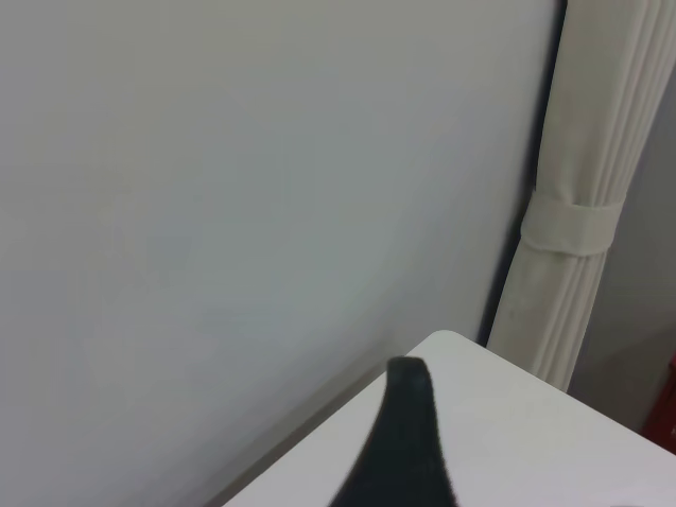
Q1. Depth estimate for the point at column 51, row 338, please.
A: 478 mm
B: 920 mm
A1. A

Q2. how far away is the point at column 541, row 335 from the camera in this shot
A: 1222 mm
B: 2620 mm
A2. A

Q3. Identify the one closer to the camera: the point at column 538, row 132 or the point at column 370, row 98.
A: the point at column 538, row 132
B: the point at column 370, row 98
A3. B

